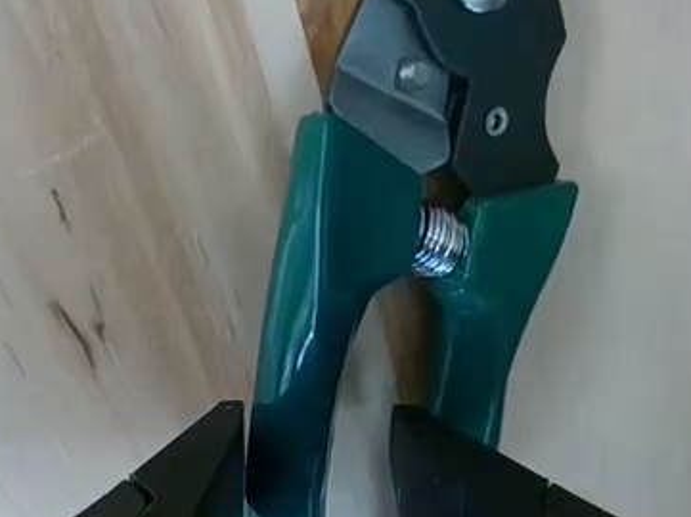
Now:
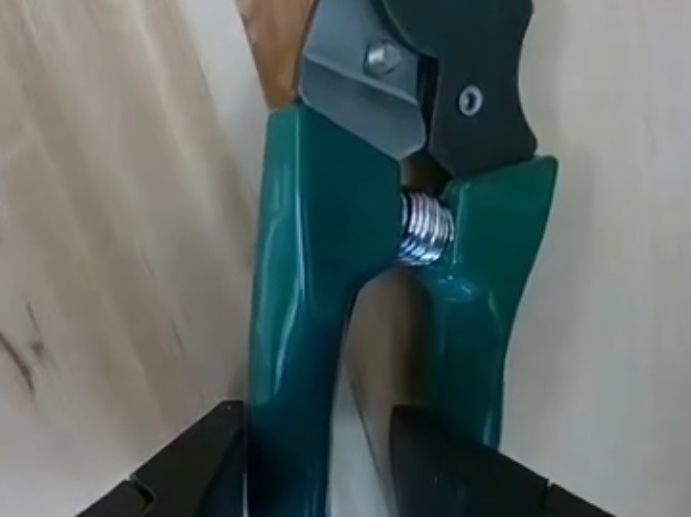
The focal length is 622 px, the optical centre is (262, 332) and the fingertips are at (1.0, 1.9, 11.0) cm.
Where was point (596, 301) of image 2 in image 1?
[623, 305]
